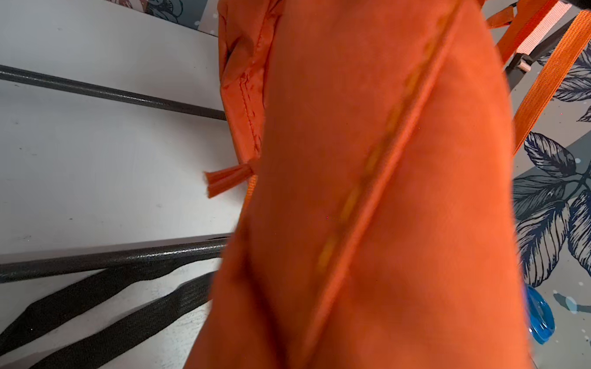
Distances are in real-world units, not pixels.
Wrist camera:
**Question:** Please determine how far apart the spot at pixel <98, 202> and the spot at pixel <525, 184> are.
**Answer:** About 30.1 inches.

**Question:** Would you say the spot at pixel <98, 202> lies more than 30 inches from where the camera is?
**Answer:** No.

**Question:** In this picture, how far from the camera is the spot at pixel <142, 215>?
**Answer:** About 13.0 inches.

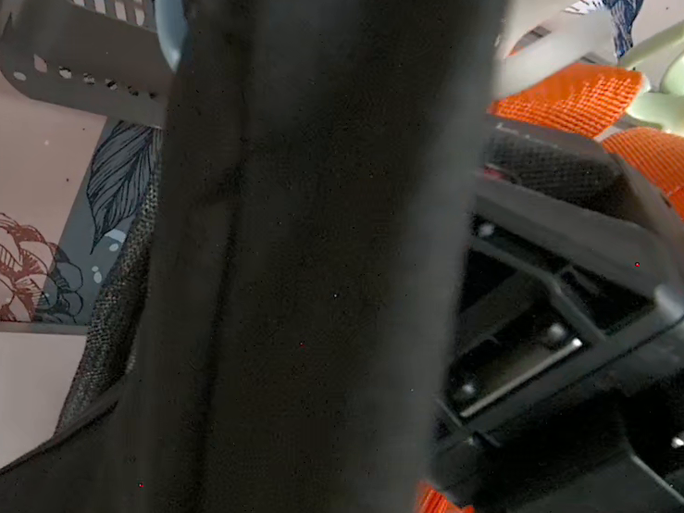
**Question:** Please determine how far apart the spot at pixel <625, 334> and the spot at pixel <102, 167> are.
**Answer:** About 20.3 inches.

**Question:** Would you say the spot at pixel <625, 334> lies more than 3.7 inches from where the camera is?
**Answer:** Yes.

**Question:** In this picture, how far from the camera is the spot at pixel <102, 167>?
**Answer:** About 22.1 inches.

